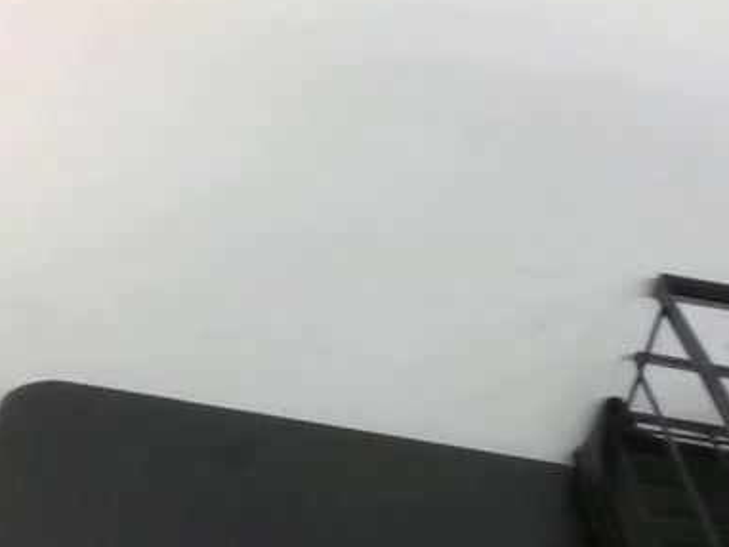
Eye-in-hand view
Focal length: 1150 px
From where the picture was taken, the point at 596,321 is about 69 cm away.
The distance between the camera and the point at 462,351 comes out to 70 cm.
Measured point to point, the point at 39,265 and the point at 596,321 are 33 cm apart.
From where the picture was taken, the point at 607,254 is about 67 cm away.
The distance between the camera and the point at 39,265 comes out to 66 cm.
